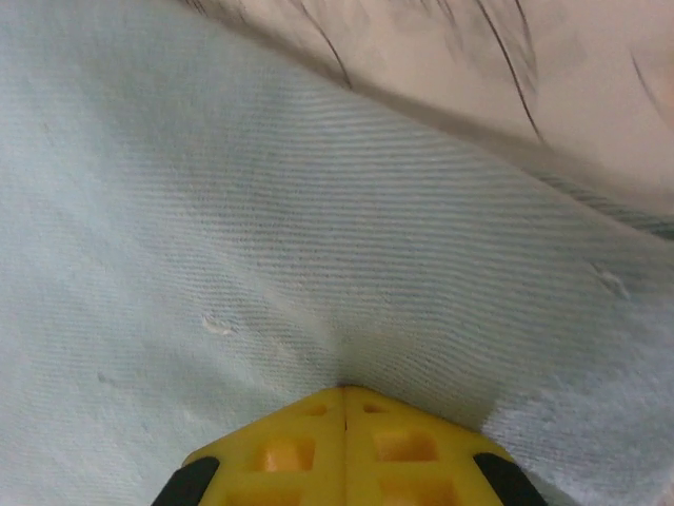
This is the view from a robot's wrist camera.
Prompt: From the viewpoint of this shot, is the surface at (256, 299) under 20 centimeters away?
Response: yes

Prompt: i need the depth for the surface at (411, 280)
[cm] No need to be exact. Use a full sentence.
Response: The z-distance from the camera to the surface at (411, 280) is 8 centimeters.

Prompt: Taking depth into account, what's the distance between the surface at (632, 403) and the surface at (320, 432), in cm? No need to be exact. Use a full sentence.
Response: The distance separating the surface at (632, 403) and the surface at (320, 432) is roughly 5 centimeters.

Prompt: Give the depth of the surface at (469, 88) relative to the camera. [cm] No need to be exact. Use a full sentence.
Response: In camera coordinates, the surface at (469, 88) has a depth of 8 centimeters.

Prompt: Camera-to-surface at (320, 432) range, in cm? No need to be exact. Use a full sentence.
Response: The surface at (320, 432) is at a depth of 7 centimeters.

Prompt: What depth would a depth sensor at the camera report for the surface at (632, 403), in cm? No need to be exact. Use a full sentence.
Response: The camera sees the surface at (632, 403) at a depth of 7 centimeters.

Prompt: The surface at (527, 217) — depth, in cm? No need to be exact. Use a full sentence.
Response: The image puts the surface at (527, 217) at a depth of 7 centimeters.

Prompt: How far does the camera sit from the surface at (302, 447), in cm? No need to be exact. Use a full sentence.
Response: The estimated depth of the surface at (302, 447) from the camera is 7 centimeters.

